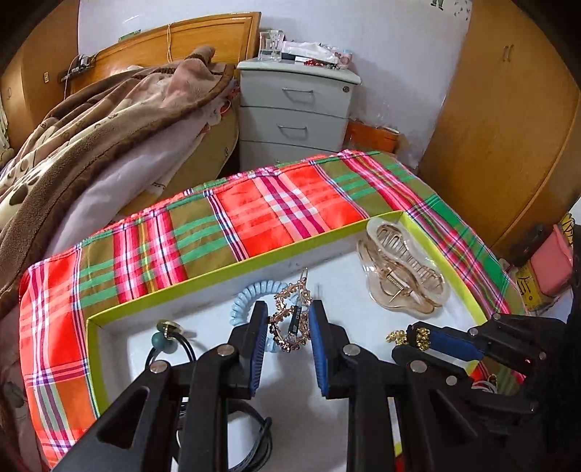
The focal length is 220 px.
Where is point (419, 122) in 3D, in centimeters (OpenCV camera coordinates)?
(75.5, -72.8, 96.2)

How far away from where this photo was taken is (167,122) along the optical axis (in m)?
0.363

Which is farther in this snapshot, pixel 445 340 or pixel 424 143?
pixel 424 143

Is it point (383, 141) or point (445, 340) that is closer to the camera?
point (445, 340)

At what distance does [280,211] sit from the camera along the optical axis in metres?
0.210

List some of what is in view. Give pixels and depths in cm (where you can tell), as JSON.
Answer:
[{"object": "rose-gold beaded hair clip", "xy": [292, 316], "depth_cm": 12.7}, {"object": "pale blue spiral hair tie", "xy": [245, 300]}]

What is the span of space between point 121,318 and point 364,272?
0.193 m

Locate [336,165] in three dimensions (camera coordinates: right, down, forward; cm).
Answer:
(6.6, -11.1, 27.7)

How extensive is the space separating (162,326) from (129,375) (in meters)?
0.050

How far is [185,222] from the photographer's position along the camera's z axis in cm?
19.2

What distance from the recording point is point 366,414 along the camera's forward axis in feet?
0.157

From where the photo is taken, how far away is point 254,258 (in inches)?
5.67

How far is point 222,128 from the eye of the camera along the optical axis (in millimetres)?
634

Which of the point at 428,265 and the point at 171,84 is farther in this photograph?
the point at 171,84

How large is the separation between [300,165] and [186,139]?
0.354m

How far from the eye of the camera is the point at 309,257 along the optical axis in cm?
17.1

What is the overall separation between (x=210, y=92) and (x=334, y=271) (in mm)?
588

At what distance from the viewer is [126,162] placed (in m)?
0.308
